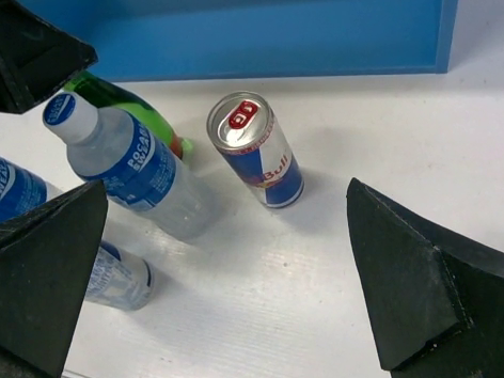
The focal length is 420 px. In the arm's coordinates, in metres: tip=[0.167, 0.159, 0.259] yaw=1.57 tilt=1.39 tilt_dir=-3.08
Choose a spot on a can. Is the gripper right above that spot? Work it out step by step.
Can: pixel (243, 129)
Spot straight below the gripper: (332, 298)
Gap right in the image ≈ -0.036 m
Gap up in the image ≈ 0.102 m
Image right, in the arm's axes = (cos(yaw), sin(yaw)) = (cos(1.57), sin(1.57)) = (0.001, 1.000)
Image up, in the arm's axes = (-sin(yaw), cos(yaw)) = (-1.000, 0.001)
Move = gap right × image right + gap up × image up = -0.036 × (0.001, 1.000) + 0.102 × (-1.000, 0.001) = (-0.102, -0.036) m
Goal = tip + move = (0.167, 0.159) + (-0.102, -0.036) = (0.065, 0.123) m
Length of the move = √((-0.102)² + (-0.036)²) = 0.108 m
Lined up (within 0.02 m)? 0.108 ≥ 0.02, so no
